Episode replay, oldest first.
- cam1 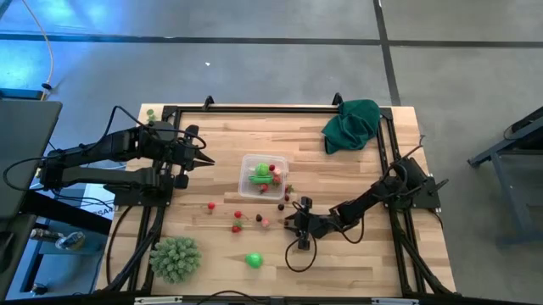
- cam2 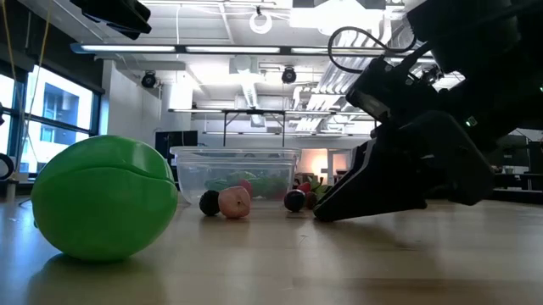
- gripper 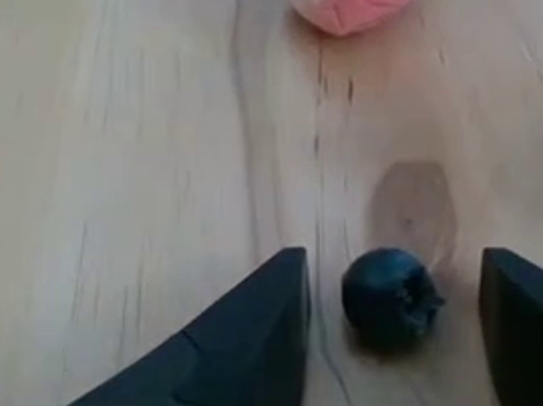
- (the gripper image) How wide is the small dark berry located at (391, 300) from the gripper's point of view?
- 1.5 centimetres.
